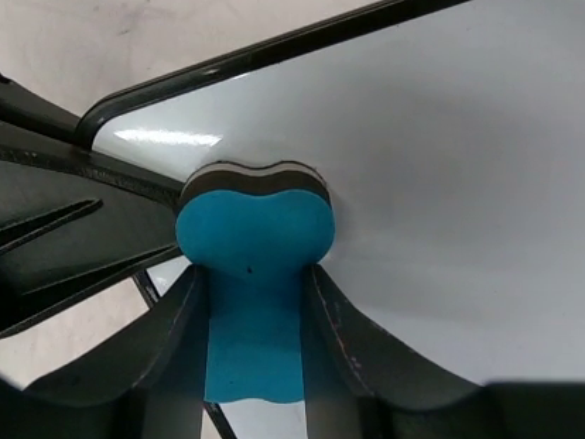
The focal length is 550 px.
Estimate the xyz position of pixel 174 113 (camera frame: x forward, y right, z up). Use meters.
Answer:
(0.142, -0.031, 0.028)

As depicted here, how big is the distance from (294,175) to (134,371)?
76 mm

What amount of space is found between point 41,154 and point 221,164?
0.05 meters

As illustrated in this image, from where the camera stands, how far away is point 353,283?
0.16m

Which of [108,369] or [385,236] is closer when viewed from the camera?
[108,369]

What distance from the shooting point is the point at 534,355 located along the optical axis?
0.545 ft

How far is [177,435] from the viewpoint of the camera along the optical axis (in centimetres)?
8.1

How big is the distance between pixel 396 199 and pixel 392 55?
37 mm

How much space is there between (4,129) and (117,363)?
0.300 feet

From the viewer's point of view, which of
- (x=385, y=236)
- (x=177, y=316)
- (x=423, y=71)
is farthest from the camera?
(x=385, y=236)

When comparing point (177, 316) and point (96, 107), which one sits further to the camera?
point (96, 107)

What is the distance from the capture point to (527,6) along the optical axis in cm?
12.0

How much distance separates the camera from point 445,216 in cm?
14.7

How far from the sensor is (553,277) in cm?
15.2

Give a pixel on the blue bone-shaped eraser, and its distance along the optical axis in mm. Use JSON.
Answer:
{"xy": [255, 253], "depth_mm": 141}

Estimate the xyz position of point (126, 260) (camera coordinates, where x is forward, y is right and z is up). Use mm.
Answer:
(161, -49, -12)

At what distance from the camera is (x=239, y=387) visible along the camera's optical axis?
16.0cm

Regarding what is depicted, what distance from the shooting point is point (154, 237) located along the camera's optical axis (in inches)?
6.23
